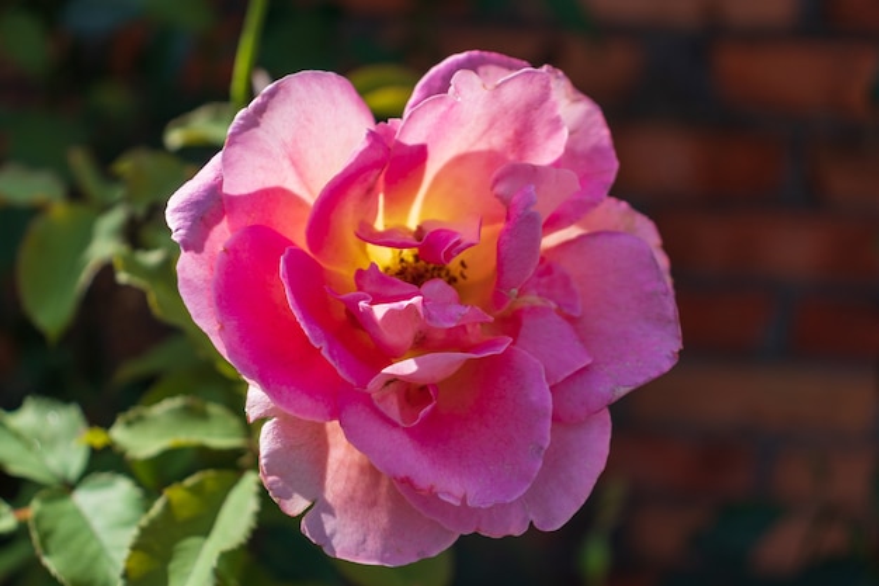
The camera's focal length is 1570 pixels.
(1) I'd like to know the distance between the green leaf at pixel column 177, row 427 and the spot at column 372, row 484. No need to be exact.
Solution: 74 mm
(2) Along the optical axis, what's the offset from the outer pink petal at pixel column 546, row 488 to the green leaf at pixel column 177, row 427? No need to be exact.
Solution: 52 mm
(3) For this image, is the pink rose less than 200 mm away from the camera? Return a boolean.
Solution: False
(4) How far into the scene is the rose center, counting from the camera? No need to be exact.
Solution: 359 mm
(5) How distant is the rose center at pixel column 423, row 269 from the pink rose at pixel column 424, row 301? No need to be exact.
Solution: 39 mm
